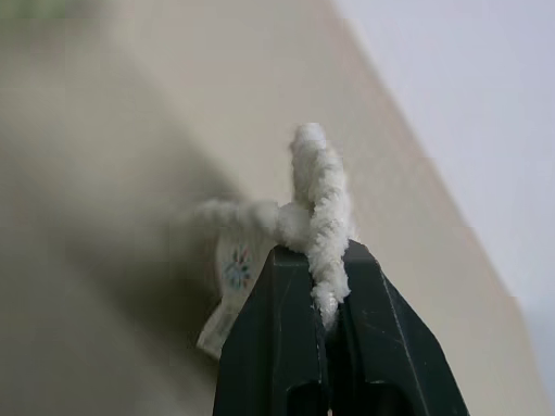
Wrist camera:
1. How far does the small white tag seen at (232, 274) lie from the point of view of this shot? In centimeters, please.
12.3 cm
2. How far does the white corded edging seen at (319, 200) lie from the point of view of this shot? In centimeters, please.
8.7 cm
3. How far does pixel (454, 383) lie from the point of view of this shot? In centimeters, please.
6.1 cm
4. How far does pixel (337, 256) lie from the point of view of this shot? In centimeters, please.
7.4 cm
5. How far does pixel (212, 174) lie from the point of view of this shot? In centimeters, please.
21.1 cm
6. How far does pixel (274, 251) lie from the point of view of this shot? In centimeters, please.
8.0 cm
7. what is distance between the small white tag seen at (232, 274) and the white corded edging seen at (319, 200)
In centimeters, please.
4.7 cm
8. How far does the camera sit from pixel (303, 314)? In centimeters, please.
6.5 cm
